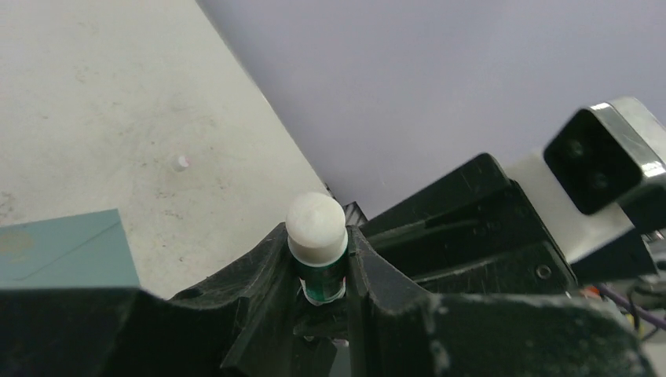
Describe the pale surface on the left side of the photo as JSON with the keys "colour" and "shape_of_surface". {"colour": "off-white", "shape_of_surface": "flat"}
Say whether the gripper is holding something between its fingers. Yes, the gripper is holding something between its fingers.
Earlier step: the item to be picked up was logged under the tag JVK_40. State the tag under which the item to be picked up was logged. The item was logged under the tag JVK_40.
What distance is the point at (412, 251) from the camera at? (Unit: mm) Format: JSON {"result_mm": 193}
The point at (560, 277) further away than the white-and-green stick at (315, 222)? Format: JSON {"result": true}
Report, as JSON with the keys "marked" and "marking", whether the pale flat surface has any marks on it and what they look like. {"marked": true, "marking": "small faint specks and smudges"}
